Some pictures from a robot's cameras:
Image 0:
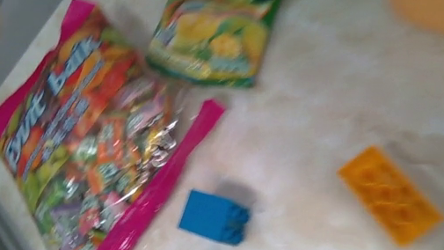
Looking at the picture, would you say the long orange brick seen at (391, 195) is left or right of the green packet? Right.
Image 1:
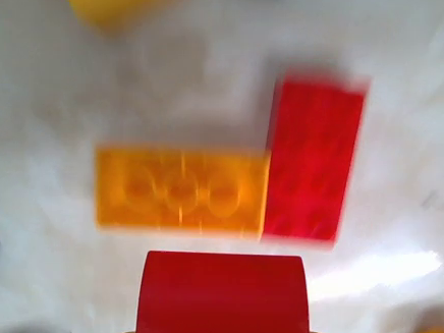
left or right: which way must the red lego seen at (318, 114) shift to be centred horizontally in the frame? Left.
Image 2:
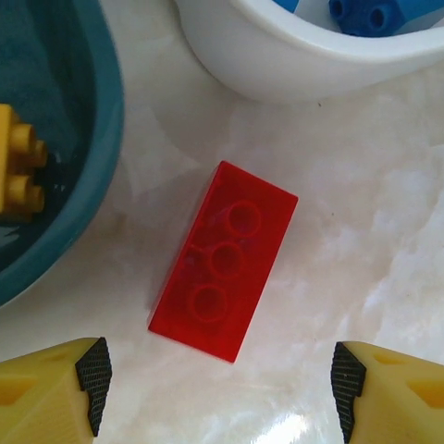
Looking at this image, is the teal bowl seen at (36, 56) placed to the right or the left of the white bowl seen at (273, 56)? Left.
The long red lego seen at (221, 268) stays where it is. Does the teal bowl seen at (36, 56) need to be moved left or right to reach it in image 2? Right.
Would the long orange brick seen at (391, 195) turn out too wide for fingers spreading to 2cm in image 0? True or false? True.
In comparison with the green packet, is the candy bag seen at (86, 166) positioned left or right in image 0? Left.
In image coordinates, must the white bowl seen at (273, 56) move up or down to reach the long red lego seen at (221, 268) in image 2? Down.
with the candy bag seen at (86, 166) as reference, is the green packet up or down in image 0 Up.
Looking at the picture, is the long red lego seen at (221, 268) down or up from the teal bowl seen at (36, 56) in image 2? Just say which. Down.
